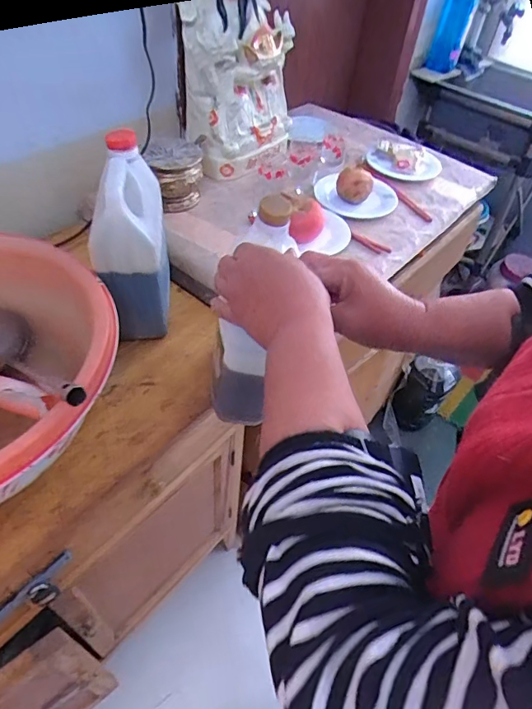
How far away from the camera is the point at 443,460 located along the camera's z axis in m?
1.624

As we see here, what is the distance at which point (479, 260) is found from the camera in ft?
6.162

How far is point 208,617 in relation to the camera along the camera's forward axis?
122.5 cm

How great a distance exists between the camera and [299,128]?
103.0 centimetres

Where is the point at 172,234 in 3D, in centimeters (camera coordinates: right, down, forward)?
(-15.5, -20.0, 79.4)

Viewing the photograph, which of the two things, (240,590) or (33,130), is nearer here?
(33,130)

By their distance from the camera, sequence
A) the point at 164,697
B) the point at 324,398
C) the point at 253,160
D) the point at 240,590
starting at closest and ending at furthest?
the point at 324,398
the point at 253,160
the point at 164,697
the point at 240,590

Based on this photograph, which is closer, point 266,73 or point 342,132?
point 266,73

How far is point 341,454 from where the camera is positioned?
25.1 cm

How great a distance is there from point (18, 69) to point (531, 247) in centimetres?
195.1

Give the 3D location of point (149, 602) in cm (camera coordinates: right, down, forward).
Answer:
(-24.8, 52.9, 101.9)

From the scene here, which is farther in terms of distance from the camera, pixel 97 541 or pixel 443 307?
pixel 97 541

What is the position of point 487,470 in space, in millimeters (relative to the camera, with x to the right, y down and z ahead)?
(104, 55, 224)

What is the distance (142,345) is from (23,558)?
30.3cm

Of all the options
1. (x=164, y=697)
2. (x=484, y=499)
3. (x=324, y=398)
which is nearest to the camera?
(x=484, y=499)

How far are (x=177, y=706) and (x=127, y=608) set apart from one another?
0.348 metres

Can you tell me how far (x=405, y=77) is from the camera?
1540mm

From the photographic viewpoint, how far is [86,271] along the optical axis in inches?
22.21

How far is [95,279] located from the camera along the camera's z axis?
1.855 feet

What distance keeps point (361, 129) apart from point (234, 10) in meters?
0.417

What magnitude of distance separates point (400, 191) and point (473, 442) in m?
0.795

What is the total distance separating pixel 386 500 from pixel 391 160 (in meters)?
0.948

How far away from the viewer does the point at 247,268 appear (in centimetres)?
39.8
